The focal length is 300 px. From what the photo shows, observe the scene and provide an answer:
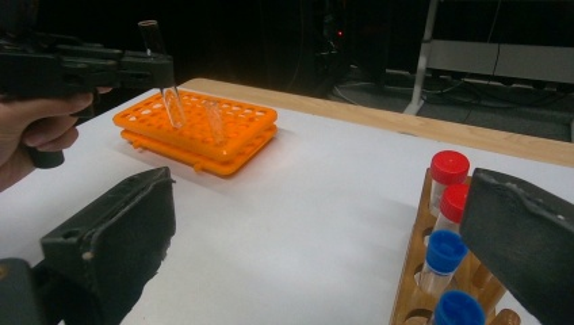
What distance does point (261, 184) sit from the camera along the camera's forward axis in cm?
37.4

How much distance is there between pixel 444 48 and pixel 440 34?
0.735ft

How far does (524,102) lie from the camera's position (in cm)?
167.3

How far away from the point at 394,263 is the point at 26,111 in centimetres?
32.5

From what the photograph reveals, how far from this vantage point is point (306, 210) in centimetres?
33.2

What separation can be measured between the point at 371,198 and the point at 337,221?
5.3cm

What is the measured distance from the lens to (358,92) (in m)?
1.980

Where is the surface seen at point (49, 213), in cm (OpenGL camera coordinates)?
(-29.7, -6.5, -36.6)

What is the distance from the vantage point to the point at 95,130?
53.5 cm

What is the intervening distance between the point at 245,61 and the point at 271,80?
182 millimetres

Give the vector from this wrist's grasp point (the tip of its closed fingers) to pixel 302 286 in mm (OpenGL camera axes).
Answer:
(5, -104, -148)

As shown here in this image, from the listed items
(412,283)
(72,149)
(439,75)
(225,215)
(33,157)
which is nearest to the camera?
(412,283)

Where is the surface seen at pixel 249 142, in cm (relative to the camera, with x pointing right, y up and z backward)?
(-5.0, 2.6, -39.8)

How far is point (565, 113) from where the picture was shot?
154.8 centimetres

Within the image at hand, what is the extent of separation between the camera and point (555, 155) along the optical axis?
0.397m

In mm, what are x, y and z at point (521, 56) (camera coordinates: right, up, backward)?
(1114, 500, -1381)

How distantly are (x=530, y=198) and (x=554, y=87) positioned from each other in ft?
7.377

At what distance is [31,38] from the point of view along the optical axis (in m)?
0.226

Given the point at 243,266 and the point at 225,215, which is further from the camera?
the point at 225,215

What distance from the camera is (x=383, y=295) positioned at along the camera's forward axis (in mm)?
247

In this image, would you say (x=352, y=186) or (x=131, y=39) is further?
(x=131, y=39)

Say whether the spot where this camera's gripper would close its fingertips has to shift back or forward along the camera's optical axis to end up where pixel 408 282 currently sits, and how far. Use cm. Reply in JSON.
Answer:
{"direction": "forward", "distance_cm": 5.4}

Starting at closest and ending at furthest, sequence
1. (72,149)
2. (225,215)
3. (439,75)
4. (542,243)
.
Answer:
(542,243) → (225,215) → (72,149) → (439,75)

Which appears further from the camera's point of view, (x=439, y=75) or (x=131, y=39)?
(x=439, y=75)

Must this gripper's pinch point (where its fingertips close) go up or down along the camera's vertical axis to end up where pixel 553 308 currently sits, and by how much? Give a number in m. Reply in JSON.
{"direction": "down", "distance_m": 0.025}

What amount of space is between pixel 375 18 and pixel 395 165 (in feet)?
4.990

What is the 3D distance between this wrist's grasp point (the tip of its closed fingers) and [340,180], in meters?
0.262
